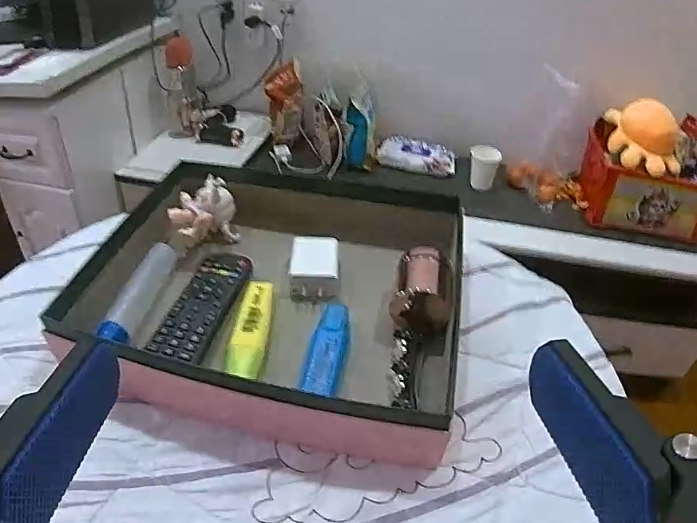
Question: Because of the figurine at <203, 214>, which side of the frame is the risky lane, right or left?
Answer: left

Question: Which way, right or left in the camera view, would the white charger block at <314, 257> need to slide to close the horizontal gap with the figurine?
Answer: left

